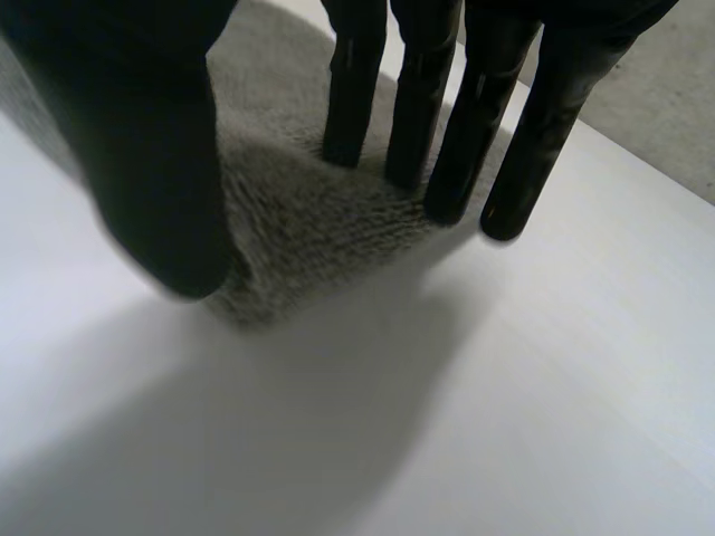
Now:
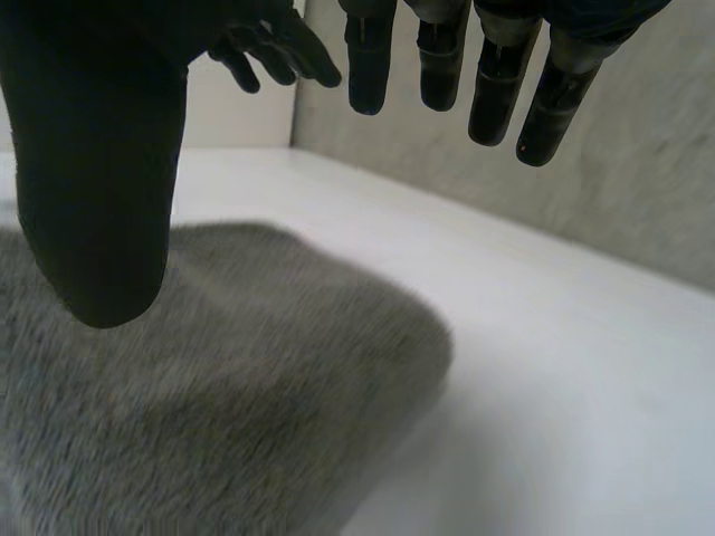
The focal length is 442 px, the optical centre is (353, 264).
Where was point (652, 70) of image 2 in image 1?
out of view
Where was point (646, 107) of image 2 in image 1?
out of view
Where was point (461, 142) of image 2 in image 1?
out of view
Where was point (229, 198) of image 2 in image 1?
out of view
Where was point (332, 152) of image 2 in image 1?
out of view
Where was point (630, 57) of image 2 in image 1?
out of view
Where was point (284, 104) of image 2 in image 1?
out of view
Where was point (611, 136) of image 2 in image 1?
out of view
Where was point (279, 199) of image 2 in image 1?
out of view
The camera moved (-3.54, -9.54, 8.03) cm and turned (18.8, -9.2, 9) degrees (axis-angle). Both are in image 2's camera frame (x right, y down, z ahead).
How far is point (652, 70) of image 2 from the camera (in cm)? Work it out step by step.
Match in image 1: out of view, so can't triangulate
Estimated depth: about 53.0 cm
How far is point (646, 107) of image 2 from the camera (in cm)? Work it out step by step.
Match in image 1: out of view, so can't triangulate
Estimated depth: about 54.1 cm
